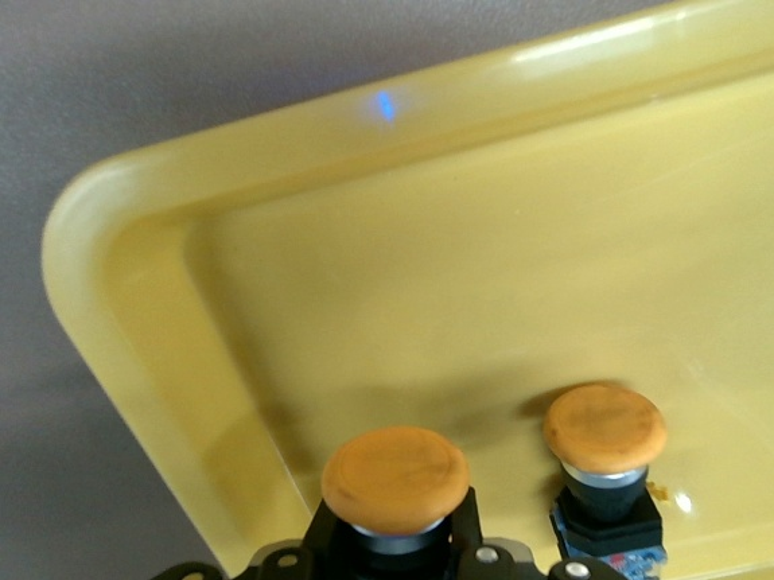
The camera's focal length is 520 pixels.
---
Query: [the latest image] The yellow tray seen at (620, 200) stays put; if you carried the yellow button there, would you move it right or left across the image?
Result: right
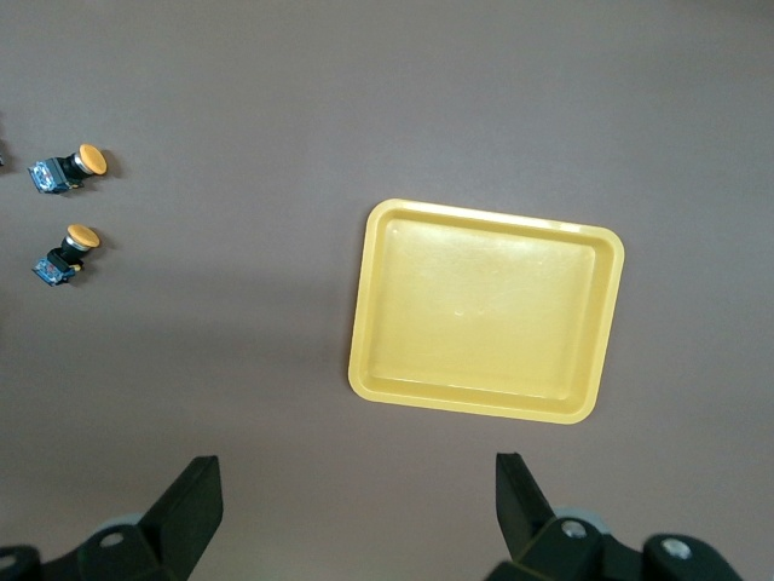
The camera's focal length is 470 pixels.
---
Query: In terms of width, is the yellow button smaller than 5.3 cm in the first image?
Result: Yes
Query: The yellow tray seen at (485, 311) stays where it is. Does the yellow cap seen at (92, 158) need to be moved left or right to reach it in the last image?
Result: right
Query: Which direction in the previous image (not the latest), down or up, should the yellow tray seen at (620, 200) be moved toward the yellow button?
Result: down
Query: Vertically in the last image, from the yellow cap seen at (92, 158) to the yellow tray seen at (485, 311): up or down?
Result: down
